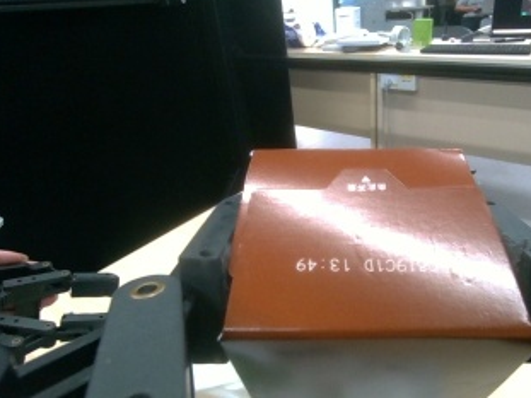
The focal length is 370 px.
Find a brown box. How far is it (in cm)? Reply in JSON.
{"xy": [376, 311], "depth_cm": 6.5}
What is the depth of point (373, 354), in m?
0.07
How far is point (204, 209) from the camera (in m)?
1.61
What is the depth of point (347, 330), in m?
0.06
